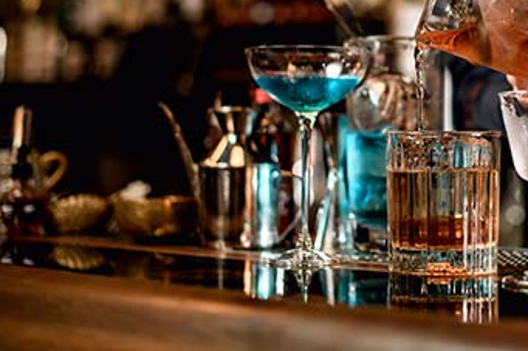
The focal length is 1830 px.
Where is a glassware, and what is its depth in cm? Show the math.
Pixel: (307, 99)
Edge pixels: (302, 268), (308, 45)
Span in the image = sqrt((308 - 302)^2 + (268 - 45)^2) = 223 px
Actual span ≈ 17.0 cm
Depth = focal length * actual span / span in the image = 1830 * 17.0 / 223 = 139.5 cm
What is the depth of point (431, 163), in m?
1.263
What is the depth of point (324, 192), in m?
1.533
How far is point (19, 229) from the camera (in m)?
1.618
